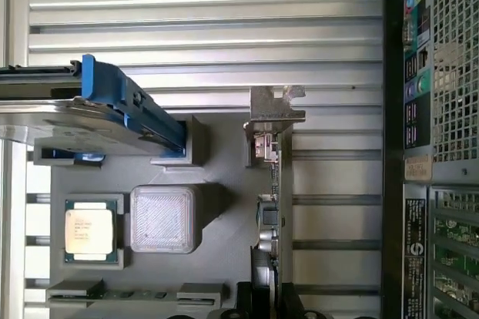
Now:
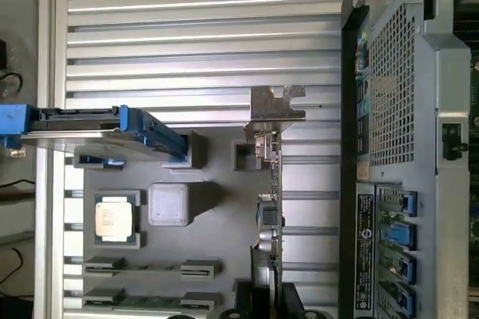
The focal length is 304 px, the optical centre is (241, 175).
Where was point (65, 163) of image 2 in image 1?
[27, 160]
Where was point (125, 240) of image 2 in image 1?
[103, 258]
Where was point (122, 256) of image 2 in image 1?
[100, 279]
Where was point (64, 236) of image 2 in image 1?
[25, 252]
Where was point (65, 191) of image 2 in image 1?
[28, 195]
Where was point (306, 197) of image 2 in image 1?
[336, 202]
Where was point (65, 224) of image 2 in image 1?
[26, 237]
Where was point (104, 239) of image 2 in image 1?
[76, 257]
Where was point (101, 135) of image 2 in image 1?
[55, 108]
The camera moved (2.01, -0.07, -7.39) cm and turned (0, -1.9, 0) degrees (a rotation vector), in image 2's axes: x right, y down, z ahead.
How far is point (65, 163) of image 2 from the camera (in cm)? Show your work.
In image 1: (27, 160)
Lens distortion: small
With the camera's turn undone = (27, 160) rotated by (0, 1.9, 0) degrees = (42, 160)
Disparity in x = 42 - 65 = -23 px
Pixels from centre = 42 - 241 = -199 px
Depth = (focal length · move right - pixels from centre · move ahead) / disparity = (304 · 2.01 - (-199) · (-7.39)) / (-23) = (611.04 - 1470.61) / (-23) = -859.57 / (-23) = 37.4 cm
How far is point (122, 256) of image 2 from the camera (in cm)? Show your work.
In image 1: (100, 279)
Lens distortion: small
With the camera's turn undone = (100, 279) rotated by (0, 1.9, 0) degrees = (112, 277)
Disparity in y = 277 - 256 = 21 px
Pixels from centre = 277 - 175 = 102 px
Depth = (focal length · move down - pixels from centre · move ahead) / disparity = (304 · (-0.07) - 102 · (-7.39)) / 21 = (-21.28 - (-753.78)) / 21 = 732.5 / 21 = 34.9 cm
